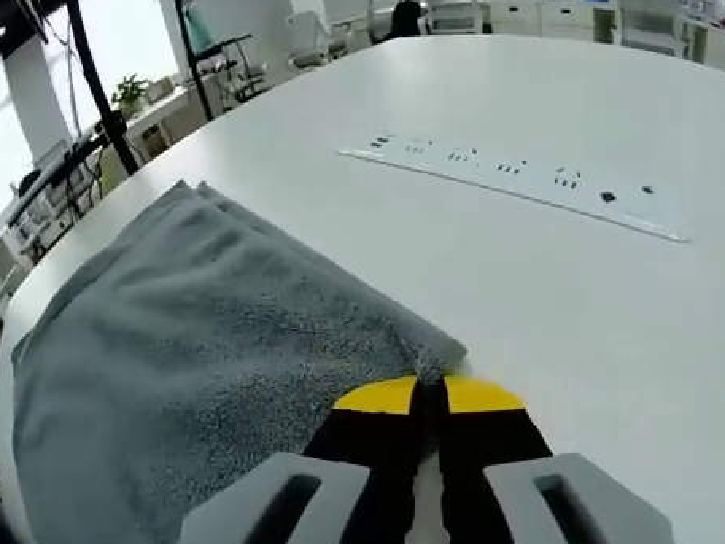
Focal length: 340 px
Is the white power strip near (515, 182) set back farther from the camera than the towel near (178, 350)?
yes

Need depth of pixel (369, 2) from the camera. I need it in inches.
It's about 82.5 inches away.

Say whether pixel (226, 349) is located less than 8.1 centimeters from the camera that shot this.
no

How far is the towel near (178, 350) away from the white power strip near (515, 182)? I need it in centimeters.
approx 23.4 centimeters

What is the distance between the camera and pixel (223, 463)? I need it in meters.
The camera is 0.119 meters from pixel (223, 463).

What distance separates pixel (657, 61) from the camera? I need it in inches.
13.0 inches from the camera.

